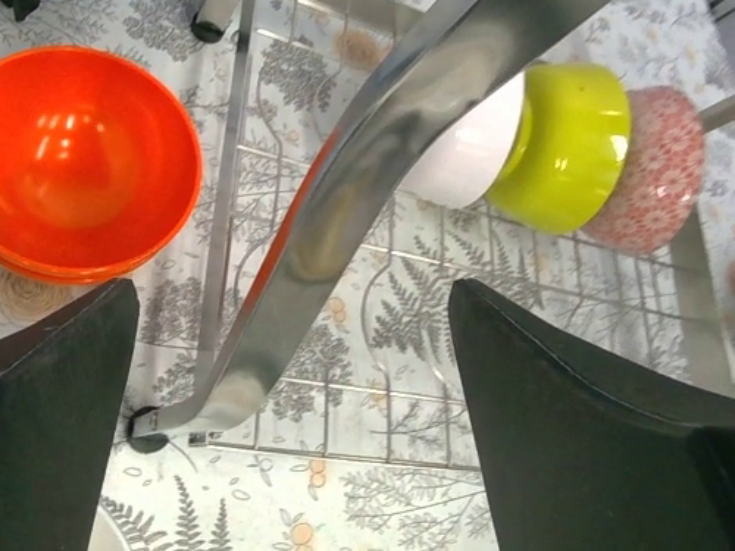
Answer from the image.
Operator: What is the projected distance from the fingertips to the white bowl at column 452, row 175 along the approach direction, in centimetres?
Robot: 15.2
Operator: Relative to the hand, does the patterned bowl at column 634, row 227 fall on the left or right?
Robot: right
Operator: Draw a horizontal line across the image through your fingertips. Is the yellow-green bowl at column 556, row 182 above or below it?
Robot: above
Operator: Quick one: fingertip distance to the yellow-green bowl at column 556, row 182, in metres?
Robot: 0.261
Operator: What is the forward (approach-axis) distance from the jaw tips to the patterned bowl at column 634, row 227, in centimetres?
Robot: 15.9
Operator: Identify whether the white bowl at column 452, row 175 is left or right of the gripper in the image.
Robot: right
